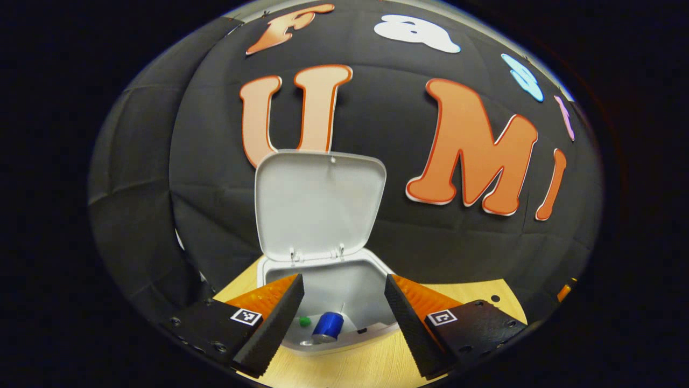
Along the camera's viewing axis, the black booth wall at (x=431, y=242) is 40 cm out.
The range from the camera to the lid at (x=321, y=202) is 26 cm.
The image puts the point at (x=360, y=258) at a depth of 32 cm.
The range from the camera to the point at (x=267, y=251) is 25 cm.
